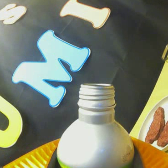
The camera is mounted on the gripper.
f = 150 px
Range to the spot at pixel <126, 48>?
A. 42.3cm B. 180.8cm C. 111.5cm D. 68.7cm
D
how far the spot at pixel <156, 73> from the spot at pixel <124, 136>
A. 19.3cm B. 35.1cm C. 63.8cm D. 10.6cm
C
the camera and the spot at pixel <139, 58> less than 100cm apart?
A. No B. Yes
B
